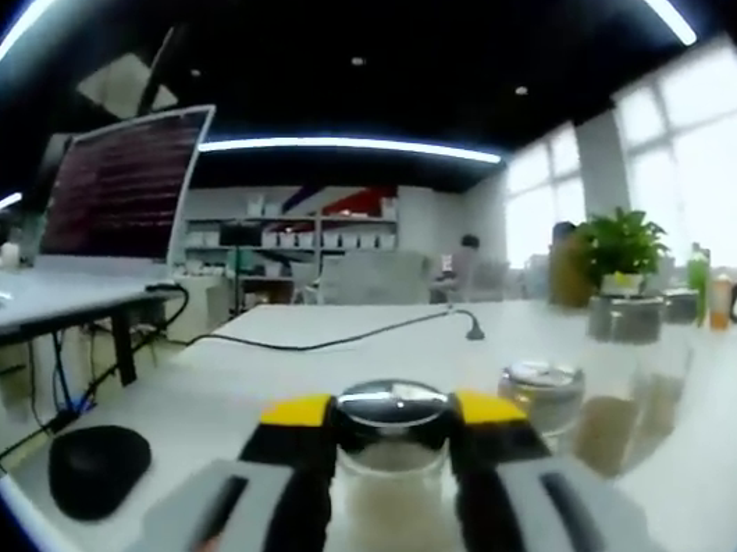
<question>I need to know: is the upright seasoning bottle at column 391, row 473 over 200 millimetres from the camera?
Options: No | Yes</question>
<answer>No</answer>
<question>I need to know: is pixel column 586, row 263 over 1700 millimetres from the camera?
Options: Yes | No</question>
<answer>No</answer>
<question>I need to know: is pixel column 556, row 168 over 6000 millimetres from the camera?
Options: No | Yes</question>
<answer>No</answer>
